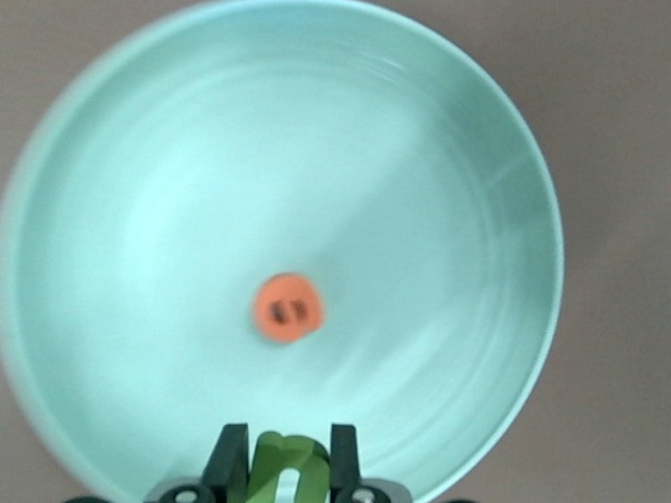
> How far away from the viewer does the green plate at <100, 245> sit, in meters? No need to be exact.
0.19
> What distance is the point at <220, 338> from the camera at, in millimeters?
208
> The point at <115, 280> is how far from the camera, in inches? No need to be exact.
8
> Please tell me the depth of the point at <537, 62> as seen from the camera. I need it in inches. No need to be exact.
9
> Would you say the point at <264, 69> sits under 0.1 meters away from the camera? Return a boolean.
false
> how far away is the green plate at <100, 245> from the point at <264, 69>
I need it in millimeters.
84
